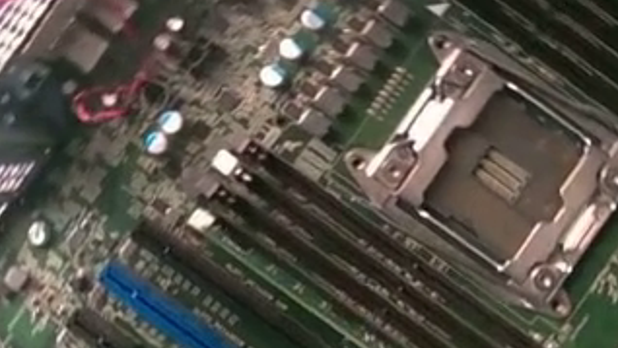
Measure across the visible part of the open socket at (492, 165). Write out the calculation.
True size ≈ 8.4 cm
Edge pixels: (406, 116), (600, 228)
Size in pixels = sqrt((600 - 406)^2 + (228 - 116)^2) = 224 px
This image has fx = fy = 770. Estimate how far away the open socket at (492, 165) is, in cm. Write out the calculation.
Distance from the camera = focal length * true size / size in pixels = 770 * 8.4 / 224 = 28.9 cm
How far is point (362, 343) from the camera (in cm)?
29.0
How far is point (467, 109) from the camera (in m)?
0.29
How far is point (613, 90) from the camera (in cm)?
29.4
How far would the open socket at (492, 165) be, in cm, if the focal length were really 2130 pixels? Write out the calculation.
Distance from the camera = focal length * true size / size in pixels = 2130 * 8.4 / 224 = 79.9 cm
